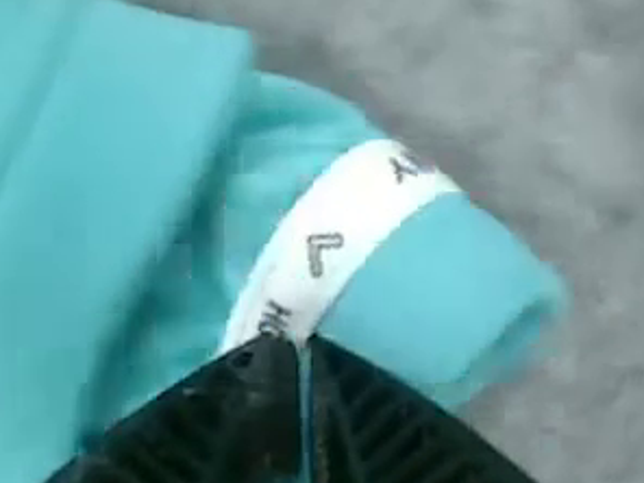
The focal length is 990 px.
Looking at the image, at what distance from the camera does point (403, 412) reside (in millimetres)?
113

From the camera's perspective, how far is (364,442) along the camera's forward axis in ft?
0.353

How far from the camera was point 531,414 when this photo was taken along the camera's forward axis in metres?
0.152

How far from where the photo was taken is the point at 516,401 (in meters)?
0.151

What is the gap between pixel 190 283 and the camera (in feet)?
0.462

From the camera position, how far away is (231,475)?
0.365 ft

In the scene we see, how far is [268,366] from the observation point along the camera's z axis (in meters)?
0.125

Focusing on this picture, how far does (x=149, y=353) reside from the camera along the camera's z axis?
141 mm
